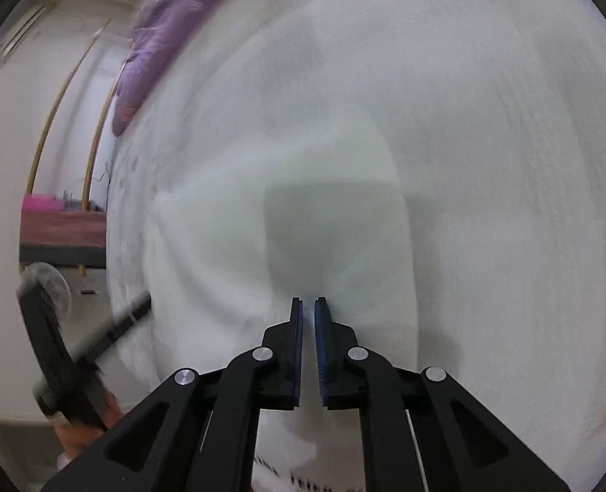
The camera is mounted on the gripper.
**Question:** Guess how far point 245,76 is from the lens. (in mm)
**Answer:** 223 mm.

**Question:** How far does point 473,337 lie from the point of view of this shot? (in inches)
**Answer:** 3.7 in.

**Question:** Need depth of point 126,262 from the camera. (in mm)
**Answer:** 497 mm.

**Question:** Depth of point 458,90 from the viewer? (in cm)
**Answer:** 9.5 cm.

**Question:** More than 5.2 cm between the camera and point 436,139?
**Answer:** Yes.

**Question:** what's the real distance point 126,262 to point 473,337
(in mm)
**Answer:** 656 mm.

